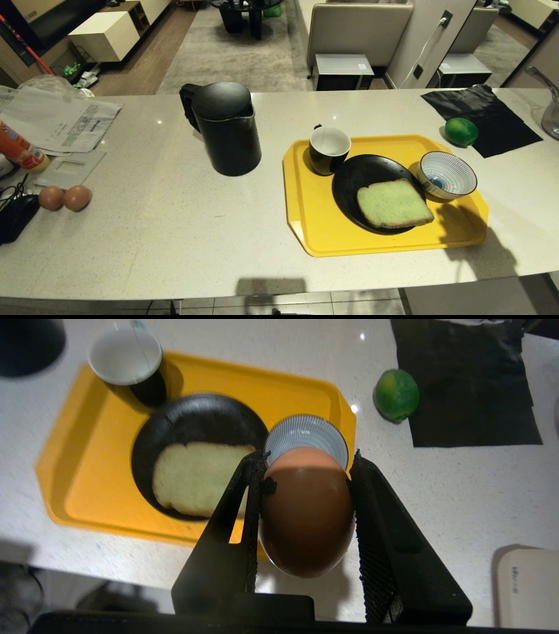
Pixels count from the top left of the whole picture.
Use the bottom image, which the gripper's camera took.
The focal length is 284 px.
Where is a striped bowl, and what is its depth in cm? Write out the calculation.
Position in the image: (289, 435)
Edges: (267, 439), (345, 442)
Apparent size = sqrt((345 - 267)**2 + (442 - 439)**2) = 78 px
Real size ~ 10.9 cm
Distance = focal length * real size / apparent size = 284 * 10.9 / 78 = 39.7 cm
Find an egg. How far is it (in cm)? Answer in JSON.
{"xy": [305, 511], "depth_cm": 10.9}
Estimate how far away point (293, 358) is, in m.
0.503
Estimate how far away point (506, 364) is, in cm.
55.0
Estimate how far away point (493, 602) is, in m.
0.408
